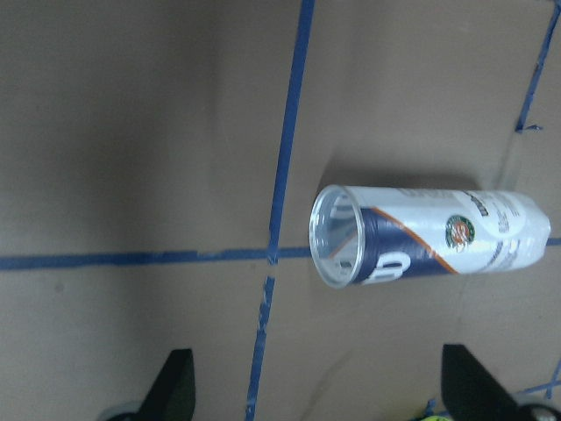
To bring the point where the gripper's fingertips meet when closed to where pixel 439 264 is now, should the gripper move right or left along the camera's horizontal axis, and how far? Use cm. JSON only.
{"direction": "right", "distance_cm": 10.8}

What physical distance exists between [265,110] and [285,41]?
49 mm

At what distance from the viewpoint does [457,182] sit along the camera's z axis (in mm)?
392

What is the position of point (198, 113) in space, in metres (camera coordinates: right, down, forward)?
(-0.059, -0.066, 0.278)

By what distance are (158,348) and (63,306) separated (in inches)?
3.21

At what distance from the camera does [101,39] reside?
242 mm

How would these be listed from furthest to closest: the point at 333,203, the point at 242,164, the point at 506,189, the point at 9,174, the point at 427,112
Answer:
the point at 506,189, the point at 427,112, the point at 333,203, the point at 242,164, the point at 9,174

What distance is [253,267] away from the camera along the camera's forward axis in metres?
0.338

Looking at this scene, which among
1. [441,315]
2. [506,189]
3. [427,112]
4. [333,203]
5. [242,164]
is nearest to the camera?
[242,164]

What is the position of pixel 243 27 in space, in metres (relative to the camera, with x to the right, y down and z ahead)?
(-0.027, -0.121, 0.270)

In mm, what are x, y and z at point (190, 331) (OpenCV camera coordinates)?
(-78, 101, 336)

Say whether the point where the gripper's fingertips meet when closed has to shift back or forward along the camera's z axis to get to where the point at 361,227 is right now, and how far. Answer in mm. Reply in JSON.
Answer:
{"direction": "forward", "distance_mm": 116}

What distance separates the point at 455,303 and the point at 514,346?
15.3 centimetres

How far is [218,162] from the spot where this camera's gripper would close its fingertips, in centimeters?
17.5

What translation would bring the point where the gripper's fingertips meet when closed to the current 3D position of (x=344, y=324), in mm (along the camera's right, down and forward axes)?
(47, 54, 240)

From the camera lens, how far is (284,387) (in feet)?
1.311

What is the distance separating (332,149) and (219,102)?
9.9cm

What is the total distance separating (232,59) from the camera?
27.5 centimetres

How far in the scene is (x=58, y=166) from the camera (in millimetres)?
257

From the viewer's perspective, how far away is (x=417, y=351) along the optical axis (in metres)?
0.458

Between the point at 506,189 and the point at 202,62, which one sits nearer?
the point at 202,62

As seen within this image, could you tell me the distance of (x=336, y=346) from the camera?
16.00 inches

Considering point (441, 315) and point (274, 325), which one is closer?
point (274, 325)

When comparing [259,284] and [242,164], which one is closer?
[242,164]

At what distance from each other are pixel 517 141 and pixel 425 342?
236 millimetres

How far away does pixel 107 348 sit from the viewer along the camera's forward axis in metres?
0.313

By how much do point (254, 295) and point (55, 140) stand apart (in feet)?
0.626
